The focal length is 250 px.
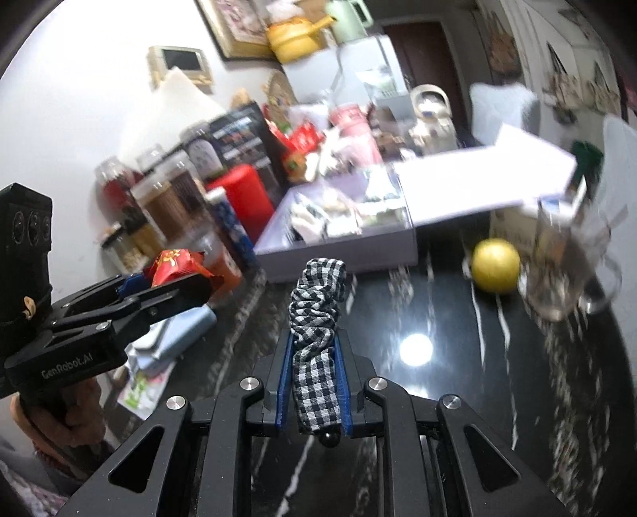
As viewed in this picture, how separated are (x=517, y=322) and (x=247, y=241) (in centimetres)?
41.5

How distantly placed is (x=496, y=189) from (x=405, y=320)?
212 mm

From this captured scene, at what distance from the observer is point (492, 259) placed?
199 millimetres

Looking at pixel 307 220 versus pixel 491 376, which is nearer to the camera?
pixel 491 376

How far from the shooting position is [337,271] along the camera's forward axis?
129mm

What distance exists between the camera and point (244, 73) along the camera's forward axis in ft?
2.36

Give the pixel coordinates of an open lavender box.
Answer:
(339, 255)

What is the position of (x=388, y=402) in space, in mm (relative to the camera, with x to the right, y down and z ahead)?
(24, 41, 67)

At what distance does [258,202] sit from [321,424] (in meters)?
0.40

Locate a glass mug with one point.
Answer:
(565, 271)

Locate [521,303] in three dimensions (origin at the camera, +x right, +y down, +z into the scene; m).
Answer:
(0.228, 0.035, 0.195)

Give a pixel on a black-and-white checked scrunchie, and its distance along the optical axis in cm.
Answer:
[317, 322], 10.9 cm

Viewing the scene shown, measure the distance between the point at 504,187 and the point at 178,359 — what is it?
51.8cm

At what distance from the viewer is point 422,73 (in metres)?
2.44

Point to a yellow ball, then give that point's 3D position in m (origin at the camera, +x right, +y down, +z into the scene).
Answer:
(496, 267), at (0.182, -0.004, 0.195)

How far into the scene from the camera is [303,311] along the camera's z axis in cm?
11.3

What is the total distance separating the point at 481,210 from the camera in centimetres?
23.2

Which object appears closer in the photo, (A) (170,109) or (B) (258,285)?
(B) (258,285)

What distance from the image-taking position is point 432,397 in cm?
17.3

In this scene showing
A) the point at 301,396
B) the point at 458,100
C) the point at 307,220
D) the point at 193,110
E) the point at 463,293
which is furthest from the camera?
the point at 458,100

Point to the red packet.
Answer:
(175, 265)

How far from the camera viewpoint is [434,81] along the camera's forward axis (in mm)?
2460
